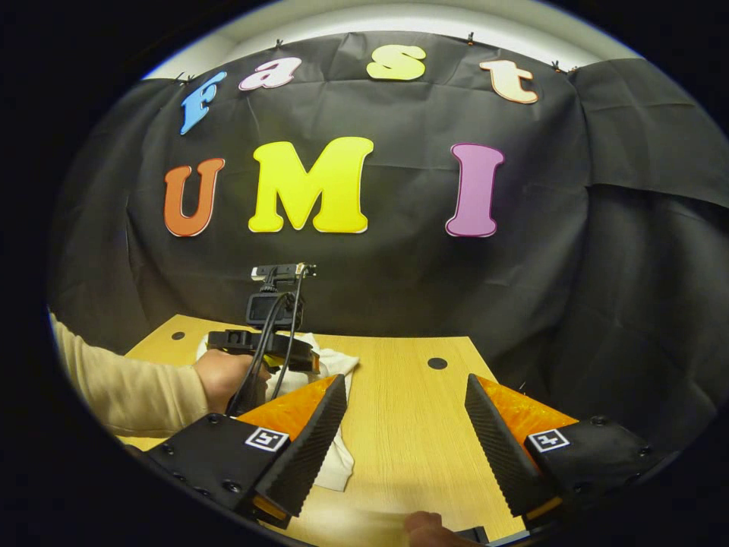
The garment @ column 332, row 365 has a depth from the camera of 22.4 inches.
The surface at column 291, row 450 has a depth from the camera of 2.5 inches.
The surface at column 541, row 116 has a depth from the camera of 19.2 inches.
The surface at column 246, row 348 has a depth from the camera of 9.7 inches.
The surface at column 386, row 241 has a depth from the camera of 25.7 inches.
